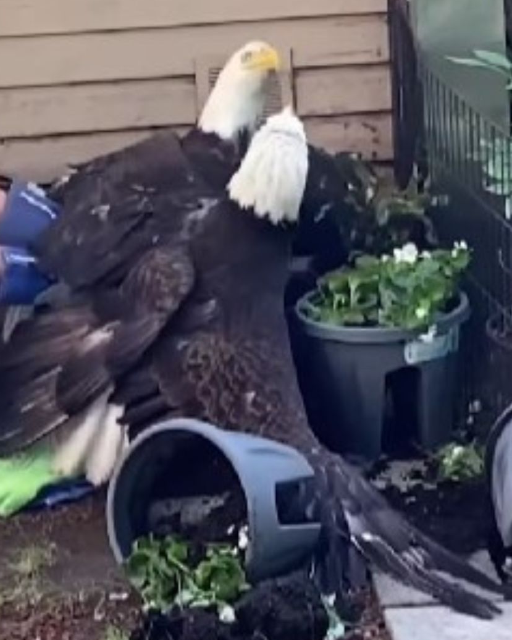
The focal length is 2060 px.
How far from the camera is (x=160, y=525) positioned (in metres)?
4.34

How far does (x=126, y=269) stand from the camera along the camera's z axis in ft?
16.0

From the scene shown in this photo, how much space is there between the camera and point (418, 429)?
5.07 meters

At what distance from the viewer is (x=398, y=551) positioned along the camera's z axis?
13.7ft

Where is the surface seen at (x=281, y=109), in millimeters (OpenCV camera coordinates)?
(70, -573, 5618)

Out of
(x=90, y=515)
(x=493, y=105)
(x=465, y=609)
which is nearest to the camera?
(x=465, y=609)

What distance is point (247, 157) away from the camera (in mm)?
4905

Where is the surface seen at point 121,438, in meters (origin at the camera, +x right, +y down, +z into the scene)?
(-0.31, 0.28, 4.79)

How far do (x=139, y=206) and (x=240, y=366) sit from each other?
0.69 meters

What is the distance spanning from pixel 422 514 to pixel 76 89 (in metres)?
1.89

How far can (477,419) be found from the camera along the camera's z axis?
5.06 m

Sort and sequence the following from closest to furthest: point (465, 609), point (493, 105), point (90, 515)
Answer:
point (465, 609)
point (90, 515)
point (493, 105)

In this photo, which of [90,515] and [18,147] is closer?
[90,515]

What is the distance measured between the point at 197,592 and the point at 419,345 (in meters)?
1.06

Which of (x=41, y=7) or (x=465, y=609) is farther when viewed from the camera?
(x=41, y=7)

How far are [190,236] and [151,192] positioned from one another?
217 mm

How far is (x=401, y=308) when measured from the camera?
16.1 ft

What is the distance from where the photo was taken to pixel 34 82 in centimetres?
596

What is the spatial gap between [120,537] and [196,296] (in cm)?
69

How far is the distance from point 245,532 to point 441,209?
158cm

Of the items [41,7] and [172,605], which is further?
[41,7]

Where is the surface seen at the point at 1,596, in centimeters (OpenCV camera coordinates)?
(-54, 59, 435)

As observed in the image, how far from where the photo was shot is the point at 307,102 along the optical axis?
599cm
